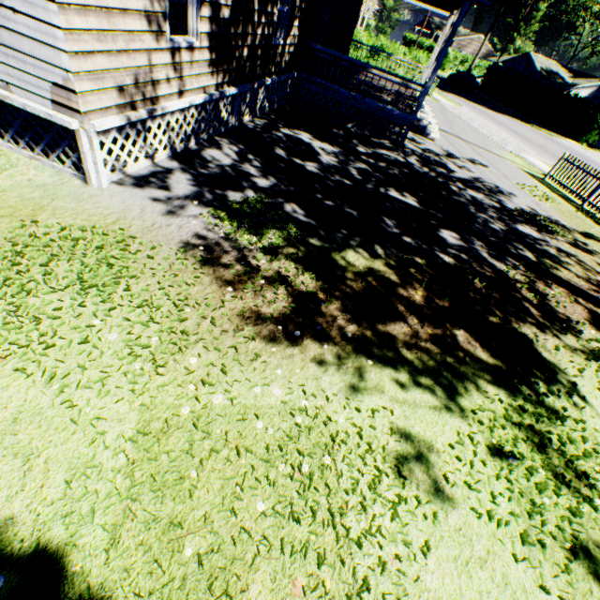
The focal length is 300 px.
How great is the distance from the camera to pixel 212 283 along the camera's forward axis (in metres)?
4.42

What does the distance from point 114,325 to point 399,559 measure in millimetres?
3791

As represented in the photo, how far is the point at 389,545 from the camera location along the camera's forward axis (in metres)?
2.76

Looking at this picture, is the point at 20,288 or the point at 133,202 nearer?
the point at 20,288

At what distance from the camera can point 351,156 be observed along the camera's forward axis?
9.88 metres

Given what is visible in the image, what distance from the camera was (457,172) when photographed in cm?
1173

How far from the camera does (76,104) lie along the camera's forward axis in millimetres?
4348

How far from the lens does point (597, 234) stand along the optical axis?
1084 centimetres

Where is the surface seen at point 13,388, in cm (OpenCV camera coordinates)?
(-272, 84, 285)

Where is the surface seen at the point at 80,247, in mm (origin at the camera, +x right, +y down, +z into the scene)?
(-3072, -727, 4191)

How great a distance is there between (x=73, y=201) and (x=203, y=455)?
462 cm

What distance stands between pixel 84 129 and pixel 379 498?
643cm

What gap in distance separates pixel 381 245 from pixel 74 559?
245 inches

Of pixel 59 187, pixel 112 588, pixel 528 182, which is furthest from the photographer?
pixel 528 182

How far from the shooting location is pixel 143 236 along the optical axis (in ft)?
15.5

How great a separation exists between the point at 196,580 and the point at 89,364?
2240 millimetres

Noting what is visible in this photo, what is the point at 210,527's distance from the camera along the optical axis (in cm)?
252

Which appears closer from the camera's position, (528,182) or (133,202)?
(133,202)

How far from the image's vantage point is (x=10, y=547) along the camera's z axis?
2.16 metres

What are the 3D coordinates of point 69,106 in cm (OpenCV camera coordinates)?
(-337, -284, 440)

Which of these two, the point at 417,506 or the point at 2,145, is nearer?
the point at 417,506

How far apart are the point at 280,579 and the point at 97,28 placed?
678cm

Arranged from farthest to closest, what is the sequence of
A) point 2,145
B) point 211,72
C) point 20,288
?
point 211,72 > point 2,145 > point 20,288
